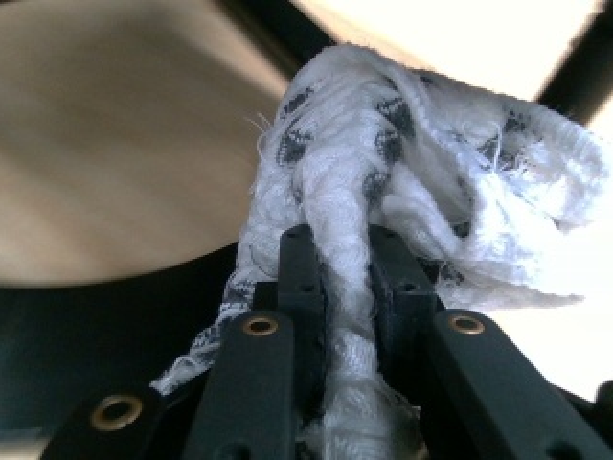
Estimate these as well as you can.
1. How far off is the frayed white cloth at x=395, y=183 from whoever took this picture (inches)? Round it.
4 inches.
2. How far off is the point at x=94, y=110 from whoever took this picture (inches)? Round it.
7 inches.
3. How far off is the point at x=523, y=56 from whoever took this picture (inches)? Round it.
9 inches.
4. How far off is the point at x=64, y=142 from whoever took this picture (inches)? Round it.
6 inches.
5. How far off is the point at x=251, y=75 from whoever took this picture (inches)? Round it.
8 inches.
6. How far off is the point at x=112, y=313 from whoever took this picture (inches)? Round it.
5 inches.
